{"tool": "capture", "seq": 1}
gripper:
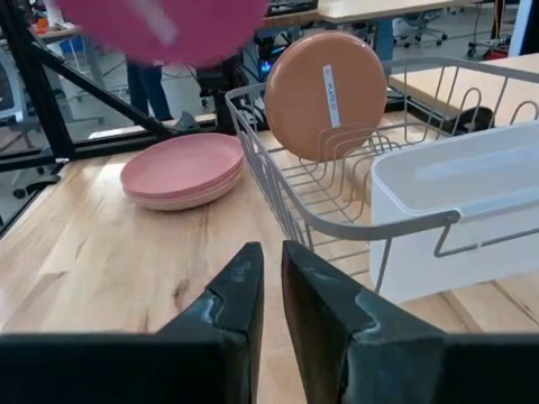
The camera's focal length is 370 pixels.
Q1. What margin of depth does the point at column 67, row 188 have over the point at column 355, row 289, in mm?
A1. 550

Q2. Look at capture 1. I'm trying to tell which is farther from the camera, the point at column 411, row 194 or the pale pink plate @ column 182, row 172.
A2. pale pink plate @ column 182, row 172

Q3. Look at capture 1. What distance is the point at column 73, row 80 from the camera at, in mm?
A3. 655

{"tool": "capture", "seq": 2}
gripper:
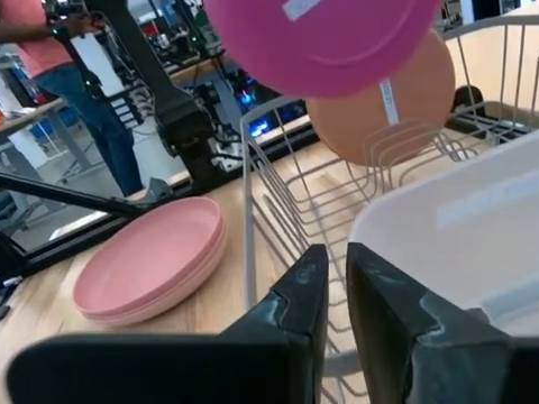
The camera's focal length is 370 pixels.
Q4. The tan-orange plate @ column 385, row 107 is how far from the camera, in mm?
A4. 367

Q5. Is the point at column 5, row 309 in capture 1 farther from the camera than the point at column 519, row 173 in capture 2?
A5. Yes.

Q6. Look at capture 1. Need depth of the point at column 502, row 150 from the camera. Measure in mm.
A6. 261

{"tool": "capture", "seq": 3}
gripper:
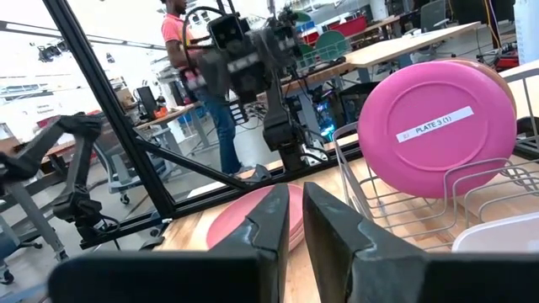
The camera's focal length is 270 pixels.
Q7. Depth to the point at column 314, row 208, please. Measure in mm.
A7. 86

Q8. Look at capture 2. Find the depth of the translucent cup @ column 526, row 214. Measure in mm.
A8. 155

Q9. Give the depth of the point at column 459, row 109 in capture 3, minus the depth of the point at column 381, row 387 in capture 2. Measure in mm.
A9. 266

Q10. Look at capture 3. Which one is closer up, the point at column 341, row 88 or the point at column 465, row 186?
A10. point at column 465, row 186

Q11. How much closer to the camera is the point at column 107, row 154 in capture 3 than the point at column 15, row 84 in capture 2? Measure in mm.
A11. 1045

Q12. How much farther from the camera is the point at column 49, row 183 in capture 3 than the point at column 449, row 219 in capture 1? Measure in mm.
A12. 2906

